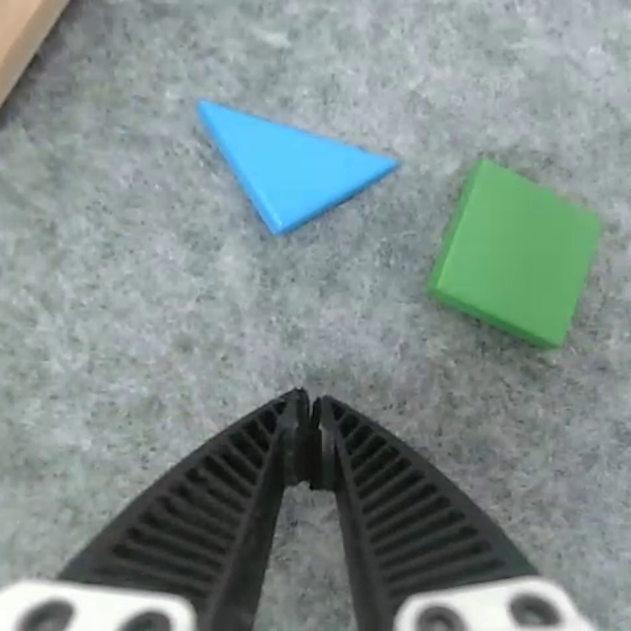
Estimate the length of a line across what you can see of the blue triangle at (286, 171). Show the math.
True span ≈ 2.4 cm
Opposite edges: (269, 229), (299, 129)
Span in the image = √((299 − 269)² + (229 − 129)²) = 104 px
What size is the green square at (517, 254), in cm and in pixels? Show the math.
True span ≈ 3.6 cm
Opposite edges: (491, 323), (543, 188)
Span in the image = √((543 − 491)² + (323 − 188)²) = 145 px
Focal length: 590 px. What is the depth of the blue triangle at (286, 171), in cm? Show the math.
Distance from the camera = focal length × true span / span in the image = 590 × 2.4 / 104 = 13.6 cm
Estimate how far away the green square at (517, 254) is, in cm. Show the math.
Distance from the camera = focal length × true span / span in the image = 590 × 3.6 / 145 = 14.6 cm
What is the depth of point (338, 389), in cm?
14.0
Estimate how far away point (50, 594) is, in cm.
7.2
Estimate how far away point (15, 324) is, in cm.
12.8
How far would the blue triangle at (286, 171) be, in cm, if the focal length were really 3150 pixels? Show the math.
Distance from the camera = focal length × true span / span in the image = 3150 × 2.4 / 104 = 72.7 cm
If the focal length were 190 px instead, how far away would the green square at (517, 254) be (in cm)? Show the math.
Distance from the camera = focal length × true span / span in the image = 190 × 3.6 / 145 = 4.7 cm
